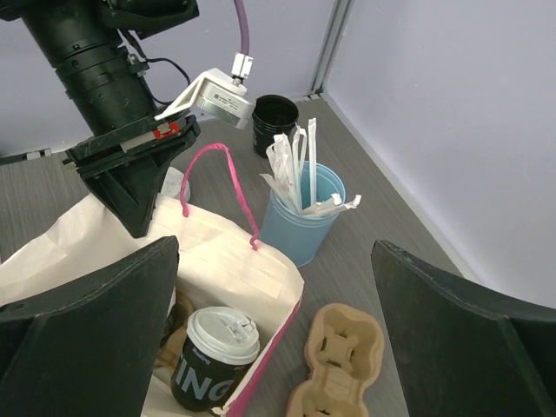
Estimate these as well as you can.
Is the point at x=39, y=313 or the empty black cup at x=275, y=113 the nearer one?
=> the point at x=39, y=313
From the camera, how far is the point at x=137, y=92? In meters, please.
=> 0.27 meters
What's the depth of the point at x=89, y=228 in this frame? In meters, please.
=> 0.30 meters
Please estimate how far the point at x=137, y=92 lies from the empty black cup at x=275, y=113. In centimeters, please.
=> 45 centimeters
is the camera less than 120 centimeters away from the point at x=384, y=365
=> yes
